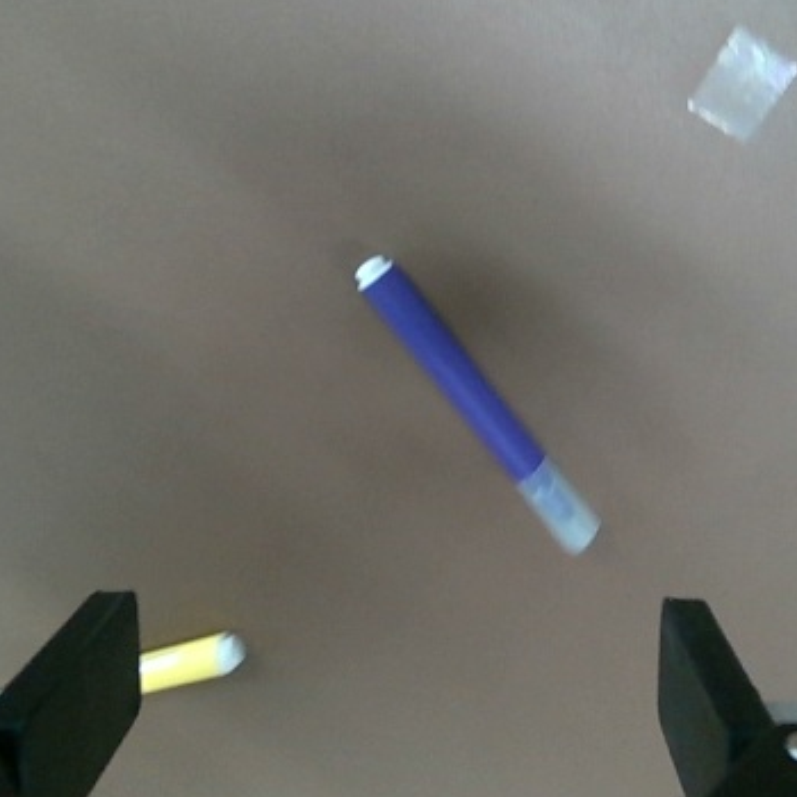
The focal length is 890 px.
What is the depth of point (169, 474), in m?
0.353
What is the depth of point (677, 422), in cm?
32.3
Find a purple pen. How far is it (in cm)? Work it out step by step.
Pixel: (474, 401)
Opposite edges: (365, 260), (588, 542)
Span in the image = √((588 − 365)² + (542 − 260)²) = 360 px
Physical span ≈ 13.8 cm
Depth = focal length × physical span / span in the image = 890 × 13.8 / 360 = 34.1 cm
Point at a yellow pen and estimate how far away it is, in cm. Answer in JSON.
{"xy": [190, 661], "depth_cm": 36.4}
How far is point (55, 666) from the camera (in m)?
0.124
